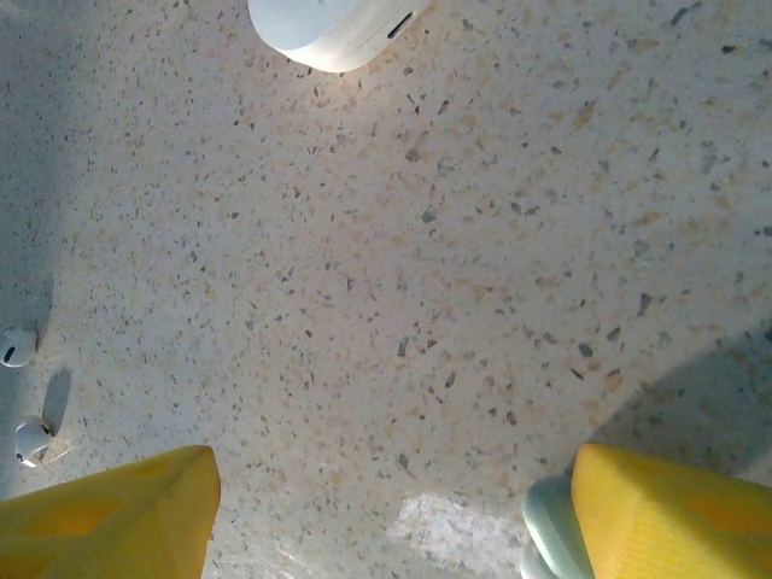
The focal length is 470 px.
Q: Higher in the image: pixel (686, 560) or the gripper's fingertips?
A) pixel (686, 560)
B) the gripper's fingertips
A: B
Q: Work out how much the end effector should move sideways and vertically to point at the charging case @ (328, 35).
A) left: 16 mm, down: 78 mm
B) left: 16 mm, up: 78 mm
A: B
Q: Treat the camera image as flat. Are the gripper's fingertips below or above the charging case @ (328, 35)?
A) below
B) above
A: A
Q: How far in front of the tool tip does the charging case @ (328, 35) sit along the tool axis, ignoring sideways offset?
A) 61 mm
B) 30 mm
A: A
